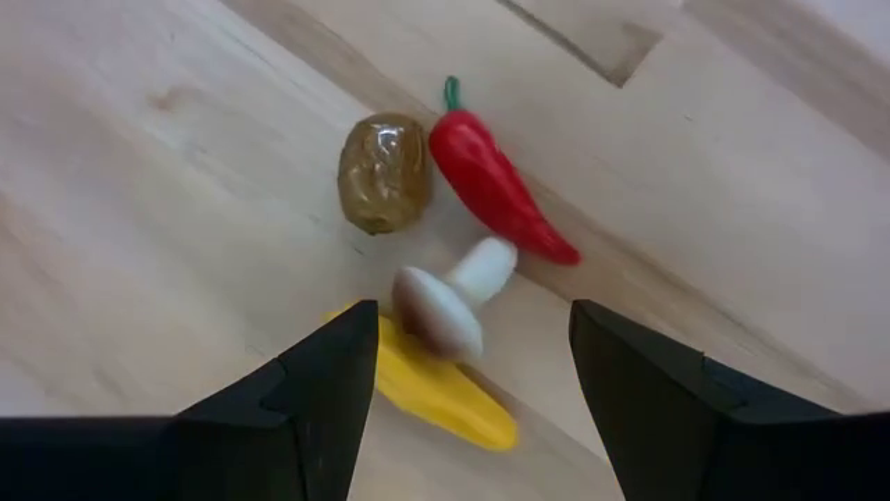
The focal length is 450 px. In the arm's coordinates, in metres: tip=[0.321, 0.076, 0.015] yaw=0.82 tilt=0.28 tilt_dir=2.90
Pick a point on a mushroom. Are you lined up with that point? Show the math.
Mushroom: at (448, 298)
Going straight down, the gripper lands at: (487, 314)
Error right in the image ≈ -0.009 m
Error up in the image ≈ 0.005 m
Image right, in the arm's axes = (cos(yaw), sin(yaw)) = (cos(0.82), sin(0.82)) = (0.682, 0.731)
Image up, in the arm's axes = (-sin(yaw), cos(yaw)) = (-0.731, 0.682)
Move = error right × image right + error up × image up = -0.009 × (0.682, 0.731) + 0.005 × (-0.731, 0.682) = (-0.010, -0.003) m
Goal = tip + move = (0.321, 0.076) + (-0.010, -0.003) = (0.311, 0.073) m
Distance to move = √((-0.010)² + (-0.003)²) = 0.010 m
Lined up (within 0.02 m)? 0.010 < 0.02, so yes
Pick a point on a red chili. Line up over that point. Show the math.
Red chili: at (504, 191)
Going straight down, the gripper lands at: (487, 314)
Error right in the image ≈ 0.003 m
Error up in the image ≈ 0.032 m
Image right, in the arm's axes = (cos(yaw), sin(yaw)) = (cos(0.82), sin(0.82)) = (0.682, 0.731)
Image up, in the arm's axes = (-sin(yaw), cos(yaw)) = (-0.731, 0.682)
Move = error right × image right + error up × image up = 0.003 × (0.682, 0.731) + 0.032 × (-0.731, 0.682) = (-0.021, 0.024) m
Goal = tip + move = (0.321, 0.076) + (-0.021, 0.024) = (0.300, 0.100) m
Distance to move = √((-0.021)² + 0.024²) = 0.032 m
Lined up before moving (within 0.02 m)? 0.032 ≥ 0.02, so no
